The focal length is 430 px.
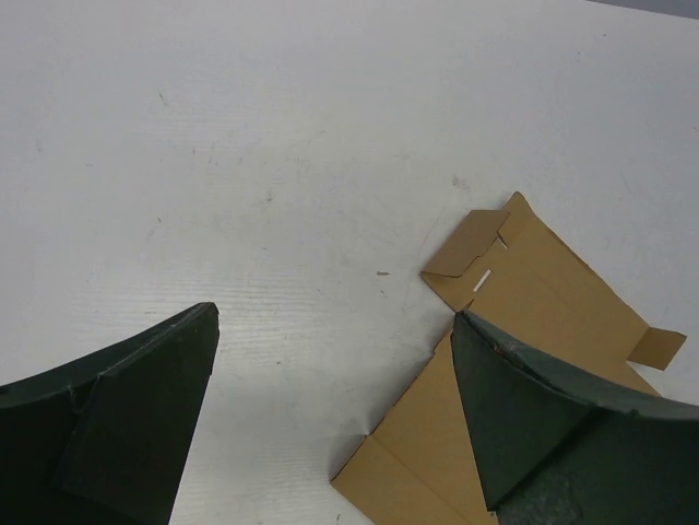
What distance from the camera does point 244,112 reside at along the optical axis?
402 millimetres

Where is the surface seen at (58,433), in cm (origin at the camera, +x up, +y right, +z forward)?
(-2.7, -4.7, 6.9)

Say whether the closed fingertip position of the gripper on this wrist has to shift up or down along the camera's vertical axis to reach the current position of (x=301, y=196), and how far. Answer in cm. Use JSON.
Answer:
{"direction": "up", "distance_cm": 8.3}

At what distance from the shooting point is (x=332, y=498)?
35.2 cm

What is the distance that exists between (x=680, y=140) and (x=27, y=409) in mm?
681

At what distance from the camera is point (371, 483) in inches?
14.15

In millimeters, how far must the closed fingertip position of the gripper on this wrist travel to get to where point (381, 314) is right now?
249

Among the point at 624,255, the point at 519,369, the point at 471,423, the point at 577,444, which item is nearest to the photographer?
the point at 577,444

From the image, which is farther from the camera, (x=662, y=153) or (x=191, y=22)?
(x=662, y=153)

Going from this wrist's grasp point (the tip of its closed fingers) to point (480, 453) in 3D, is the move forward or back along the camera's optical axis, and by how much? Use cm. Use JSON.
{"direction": "back", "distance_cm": 3.4}

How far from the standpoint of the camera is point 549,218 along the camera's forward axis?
45.9cm

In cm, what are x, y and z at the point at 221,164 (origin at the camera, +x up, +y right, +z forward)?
(9.3, -11.4, 38.7)

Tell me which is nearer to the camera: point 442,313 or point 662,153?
point 442,313

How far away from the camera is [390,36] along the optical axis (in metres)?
0.458

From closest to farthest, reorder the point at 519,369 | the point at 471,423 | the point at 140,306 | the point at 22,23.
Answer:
the point at 519,369 → the point at 471,423 → the point at 140,306 → the point at 22,23

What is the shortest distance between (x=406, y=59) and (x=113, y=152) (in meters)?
0.307

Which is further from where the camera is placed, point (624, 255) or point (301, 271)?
point (624, 255)

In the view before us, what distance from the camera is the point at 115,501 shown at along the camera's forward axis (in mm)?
87

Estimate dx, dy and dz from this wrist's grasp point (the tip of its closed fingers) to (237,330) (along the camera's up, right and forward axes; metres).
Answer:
(-0.036, -0.087, 0.212)

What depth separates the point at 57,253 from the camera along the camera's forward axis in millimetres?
341

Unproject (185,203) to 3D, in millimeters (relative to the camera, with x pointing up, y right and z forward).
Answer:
(55, -141, 372)

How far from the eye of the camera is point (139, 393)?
0.095m

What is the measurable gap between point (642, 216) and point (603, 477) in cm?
53.4

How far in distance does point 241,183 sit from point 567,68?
41.2 centimetres

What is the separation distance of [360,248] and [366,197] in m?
0.052

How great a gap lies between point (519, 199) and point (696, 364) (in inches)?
10.76

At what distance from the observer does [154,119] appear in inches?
14.99
